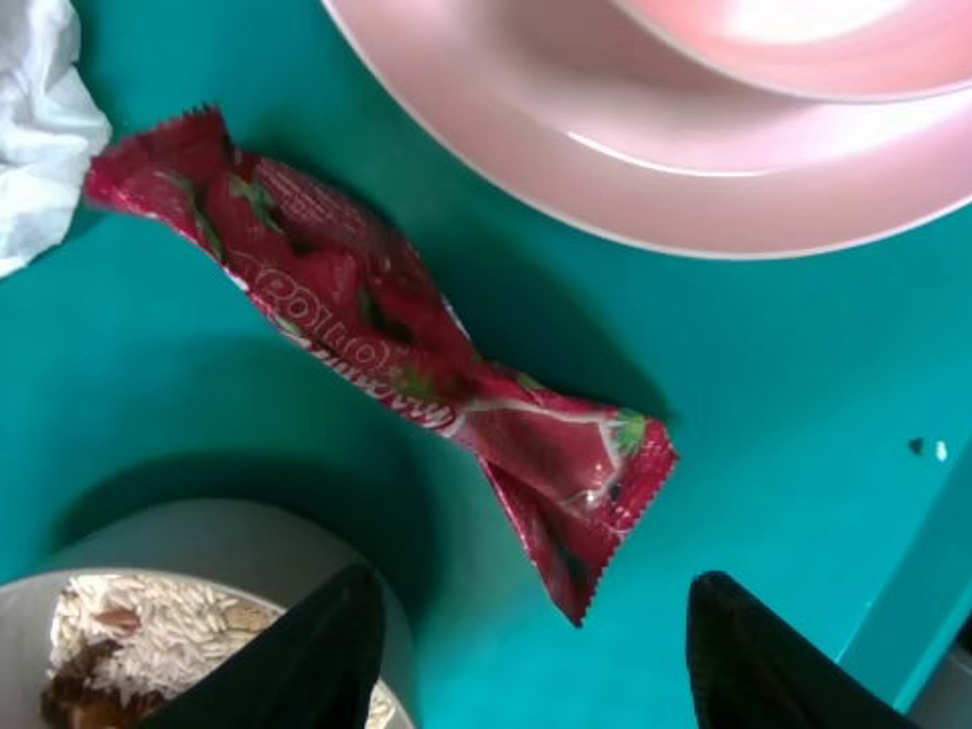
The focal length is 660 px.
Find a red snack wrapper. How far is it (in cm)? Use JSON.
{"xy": [574, 454], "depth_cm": 15.2}
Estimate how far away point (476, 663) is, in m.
0.199
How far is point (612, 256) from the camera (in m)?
0.158
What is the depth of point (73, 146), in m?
0.128
